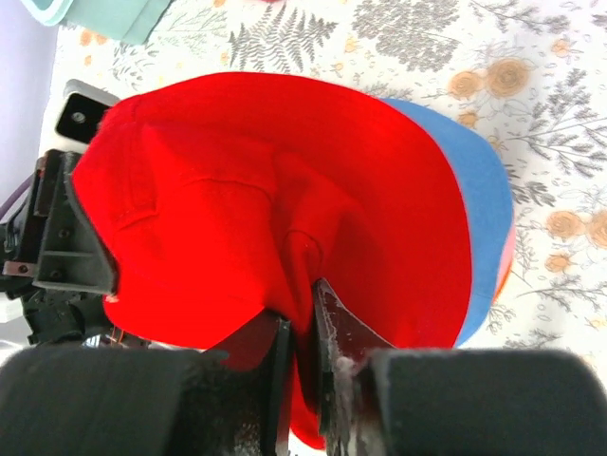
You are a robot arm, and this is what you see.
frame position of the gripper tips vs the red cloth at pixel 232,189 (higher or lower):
lower
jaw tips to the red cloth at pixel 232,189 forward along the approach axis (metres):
0.008
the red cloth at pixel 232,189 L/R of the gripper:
left
